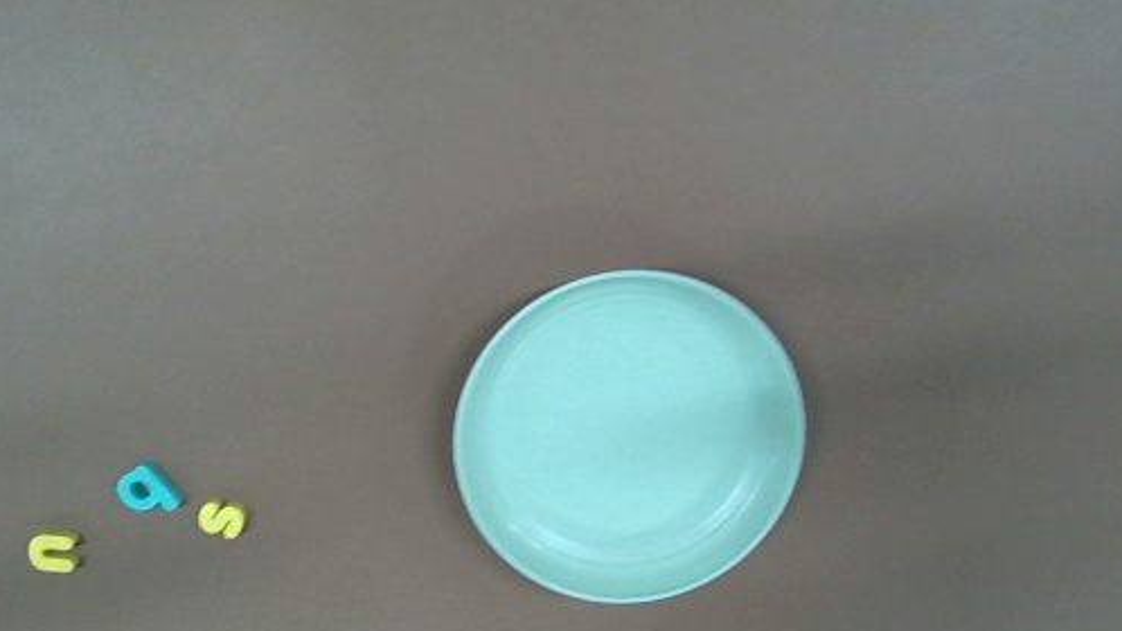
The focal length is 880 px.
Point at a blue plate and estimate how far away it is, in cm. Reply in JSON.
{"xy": [629, 429], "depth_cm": 51.4}
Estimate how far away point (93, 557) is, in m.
0.515
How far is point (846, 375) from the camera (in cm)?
51.7
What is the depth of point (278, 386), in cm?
49.4
